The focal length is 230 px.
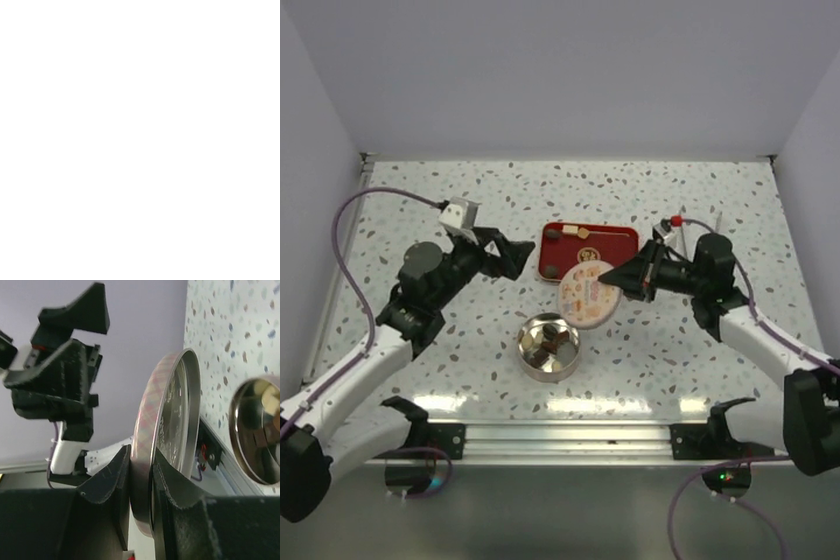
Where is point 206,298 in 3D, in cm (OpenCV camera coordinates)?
(15.3, -27.8, 52.2)

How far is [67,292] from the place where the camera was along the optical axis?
0.648 meters

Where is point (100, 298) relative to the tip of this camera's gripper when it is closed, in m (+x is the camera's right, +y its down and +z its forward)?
(-0.049, -0.166, 0.129)

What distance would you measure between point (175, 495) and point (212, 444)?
495 mm

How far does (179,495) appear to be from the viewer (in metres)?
0.072

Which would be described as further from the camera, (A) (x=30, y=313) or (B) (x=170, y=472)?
(A) (x=30, y=313)

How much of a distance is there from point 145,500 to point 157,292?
0.704 meters

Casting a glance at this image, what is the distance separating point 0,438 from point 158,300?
2.402 feet

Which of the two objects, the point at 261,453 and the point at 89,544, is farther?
the point at 261,453

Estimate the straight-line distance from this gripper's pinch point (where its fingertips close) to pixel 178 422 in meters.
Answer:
0.081

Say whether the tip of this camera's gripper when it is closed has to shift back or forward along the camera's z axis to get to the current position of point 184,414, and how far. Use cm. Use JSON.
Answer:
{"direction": "forward", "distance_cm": 7.7}

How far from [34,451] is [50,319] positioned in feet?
2.267

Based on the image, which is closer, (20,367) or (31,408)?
(20,367)

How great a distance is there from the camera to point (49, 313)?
32.4 cm

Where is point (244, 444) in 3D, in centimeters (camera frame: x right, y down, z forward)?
(15.7, 3.7, 34.2)

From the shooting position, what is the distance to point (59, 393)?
27.7 cm

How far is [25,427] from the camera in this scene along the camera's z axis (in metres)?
0.837

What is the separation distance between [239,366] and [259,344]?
66mm

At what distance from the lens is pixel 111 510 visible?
0.055 m

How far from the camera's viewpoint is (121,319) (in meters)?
0.703

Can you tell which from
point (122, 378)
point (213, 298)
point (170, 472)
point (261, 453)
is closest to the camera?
point (170, 472)

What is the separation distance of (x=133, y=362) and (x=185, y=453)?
0.582 metres

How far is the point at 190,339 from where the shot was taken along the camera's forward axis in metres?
0.650

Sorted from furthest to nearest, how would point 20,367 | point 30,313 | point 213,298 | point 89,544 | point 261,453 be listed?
point 30,313, point 213,298, point 261,453, point 20,367, point 89,544

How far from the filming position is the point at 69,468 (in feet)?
1.918

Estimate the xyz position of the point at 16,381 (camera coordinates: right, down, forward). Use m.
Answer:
(-0.142, -0.044, 0.265)

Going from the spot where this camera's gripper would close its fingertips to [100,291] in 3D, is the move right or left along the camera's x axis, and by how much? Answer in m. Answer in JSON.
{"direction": "left", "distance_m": 0.047}
